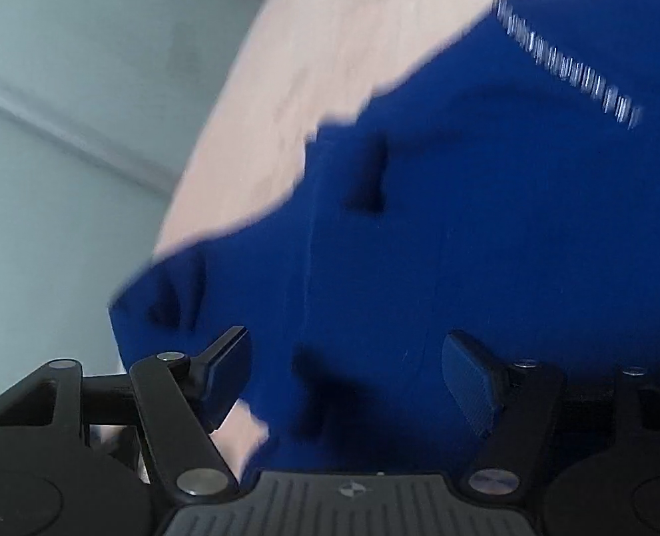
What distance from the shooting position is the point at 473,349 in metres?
0.11

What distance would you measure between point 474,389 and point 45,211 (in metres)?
0.93

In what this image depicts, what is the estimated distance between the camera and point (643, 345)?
11.3 cm

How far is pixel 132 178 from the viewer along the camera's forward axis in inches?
37.04

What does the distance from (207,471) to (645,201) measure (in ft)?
0.45

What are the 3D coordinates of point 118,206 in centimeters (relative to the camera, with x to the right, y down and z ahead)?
(-42.3, -11.7, 92.7)

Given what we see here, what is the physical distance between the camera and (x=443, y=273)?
0.18m

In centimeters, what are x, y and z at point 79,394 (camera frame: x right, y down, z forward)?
(-4.4, 2.3, 7.8)

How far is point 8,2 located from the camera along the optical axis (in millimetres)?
804

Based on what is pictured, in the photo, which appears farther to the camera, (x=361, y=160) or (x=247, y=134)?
(x=247, y=134)

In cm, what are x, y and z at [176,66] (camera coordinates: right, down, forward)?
(-37.1, -47.3, 107.7)

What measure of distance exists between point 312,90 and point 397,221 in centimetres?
20.3

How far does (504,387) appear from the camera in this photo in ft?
0.30

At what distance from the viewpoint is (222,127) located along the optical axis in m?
0.53

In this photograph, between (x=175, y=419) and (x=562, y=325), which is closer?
(x=175, y=419)

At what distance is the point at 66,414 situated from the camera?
7.1 centimetres

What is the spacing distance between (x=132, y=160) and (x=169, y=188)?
98 millimetres

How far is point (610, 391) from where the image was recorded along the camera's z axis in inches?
3.25

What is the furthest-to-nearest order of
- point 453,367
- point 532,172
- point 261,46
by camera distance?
point 261,46 → point 532,172 → point 453,367

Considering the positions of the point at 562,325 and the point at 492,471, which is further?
the point at 562,325

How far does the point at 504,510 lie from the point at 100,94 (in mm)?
1085

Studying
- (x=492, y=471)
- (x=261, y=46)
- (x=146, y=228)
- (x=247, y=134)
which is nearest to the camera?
(x=492, y=471)

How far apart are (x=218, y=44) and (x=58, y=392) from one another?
1.28 metres
